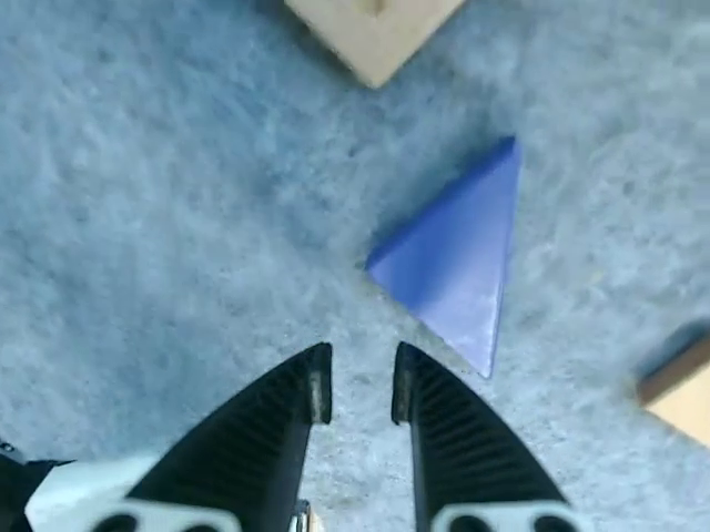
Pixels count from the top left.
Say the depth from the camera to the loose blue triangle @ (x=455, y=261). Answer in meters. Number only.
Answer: 0.123
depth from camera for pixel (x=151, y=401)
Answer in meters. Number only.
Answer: 0.165
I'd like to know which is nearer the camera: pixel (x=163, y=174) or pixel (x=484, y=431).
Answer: pixel (x=484, y=431)
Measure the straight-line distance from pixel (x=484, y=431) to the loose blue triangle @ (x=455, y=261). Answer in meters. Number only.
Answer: 0.043
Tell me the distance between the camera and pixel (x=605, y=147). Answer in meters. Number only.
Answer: 0.113
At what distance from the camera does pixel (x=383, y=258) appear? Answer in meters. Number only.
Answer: 0.125
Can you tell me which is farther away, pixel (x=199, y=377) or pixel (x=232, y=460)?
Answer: pixel (x=199, y=377)
